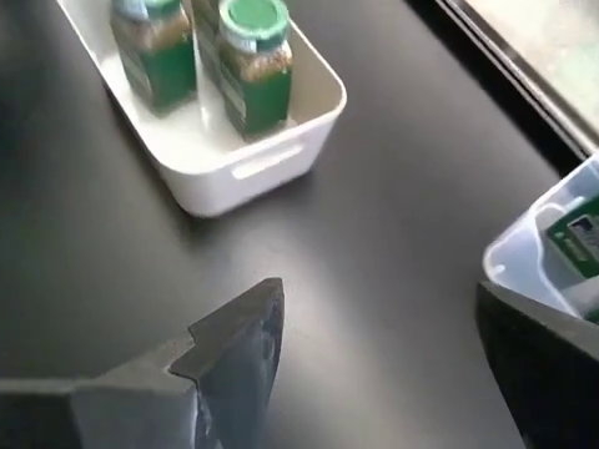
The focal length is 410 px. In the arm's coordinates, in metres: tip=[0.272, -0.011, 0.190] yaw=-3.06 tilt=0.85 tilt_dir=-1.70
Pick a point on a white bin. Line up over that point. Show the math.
White bin: at (219, 170)
Going straight down, the gripper lands at: (293, 376)
Error right in the image: about -0.062 m
Error up in the image: about 0.112 m
Image right, in the arm's axes = (cos(yaw), sin(yaw)) = (cos(-3.06), sin(-3.06)) = (-0.997, -0.082)
Image up, in the arm's axes = (-sin(yaw), cos(yaw)) = (0.082, -0.997)
Move = error right * image right + error up * image up = -0.062 * (-0.997, -0.082) + 0.112 * (0.082, -0.997) = (0.071, -0.107) m
Target = tip + move = (0.272, -0.011) + (0.071, -0.107) = (0.343, -0.118) m
Distance to move = sqrt(0.071^2 + (-0.107)^2) = 0.128 m
Lined up to begin with (within 0.02 m)? 0.128 >= 0.02, so no
